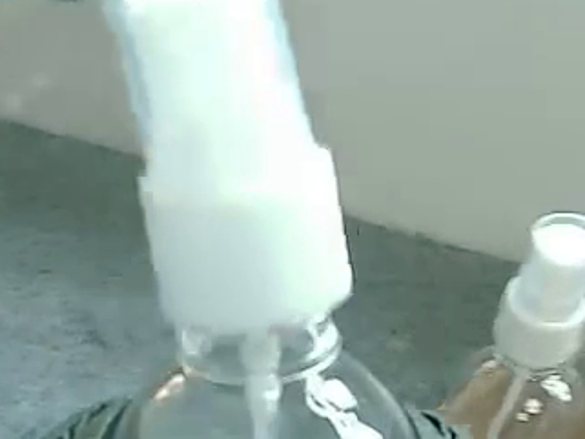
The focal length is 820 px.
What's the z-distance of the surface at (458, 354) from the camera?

15.9 in

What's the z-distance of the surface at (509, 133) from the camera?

18.4 in

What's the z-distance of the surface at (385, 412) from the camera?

4.3 in

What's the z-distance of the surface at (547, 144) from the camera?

18.1 in

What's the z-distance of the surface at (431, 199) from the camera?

19.9 in

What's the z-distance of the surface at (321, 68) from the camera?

20.1 in

